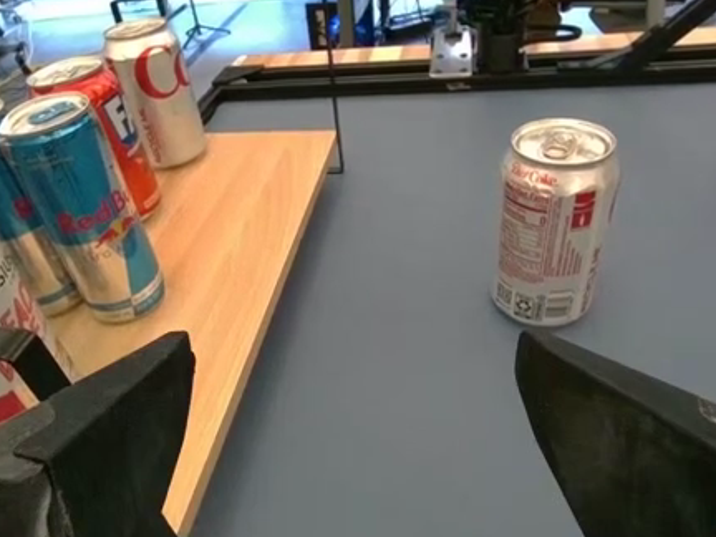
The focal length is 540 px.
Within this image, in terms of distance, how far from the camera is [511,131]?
2.106 ft

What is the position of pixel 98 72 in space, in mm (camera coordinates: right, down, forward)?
(-188, -142, 369)

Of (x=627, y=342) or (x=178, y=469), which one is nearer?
(x=178, y=469)

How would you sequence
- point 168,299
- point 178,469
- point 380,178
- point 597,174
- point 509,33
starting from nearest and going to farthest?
point 178,469
point 597,174
point 168,299
point 380,178
point 509,33

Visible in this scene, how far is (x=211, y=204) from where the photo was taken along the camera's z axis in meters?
0.457

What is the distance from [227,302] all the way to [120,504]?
0.293 metres

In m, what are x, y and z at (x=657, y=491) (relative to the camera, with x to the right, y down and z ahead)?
(0.039, 0.029, 0.074)

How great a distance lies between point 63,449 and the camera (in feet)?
0.192

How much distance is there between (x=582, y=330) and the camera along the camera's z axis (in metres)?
0.391

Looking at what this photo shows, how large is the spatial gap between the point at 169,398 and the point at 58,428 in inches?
1.07

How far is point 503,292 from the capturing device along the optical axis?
37.9cm

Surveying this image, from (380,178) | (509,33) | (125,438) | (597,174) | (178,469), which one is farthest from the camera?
(509,33)

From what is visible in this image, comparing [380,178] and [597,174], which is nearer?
[597,174]

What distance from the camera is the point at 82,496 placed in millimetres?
62

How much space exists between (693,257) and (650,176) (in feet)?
0.420

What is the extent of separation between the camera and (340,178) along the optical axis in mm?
582

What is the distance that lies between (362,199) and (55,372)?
0.421 m

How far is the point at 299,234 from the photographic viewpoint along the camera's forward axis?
0.424m

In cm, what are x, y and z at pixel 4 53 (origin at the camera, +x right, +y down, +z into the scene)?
(-218.7, -133.1, 308.6)

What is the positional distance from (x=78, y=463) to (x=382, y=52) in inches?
34.37

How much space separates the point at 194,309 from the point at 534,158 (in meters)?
0.231

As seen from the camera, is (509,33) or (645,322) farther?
(509,33)

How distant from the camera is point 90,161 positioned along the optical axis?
27.5 cm
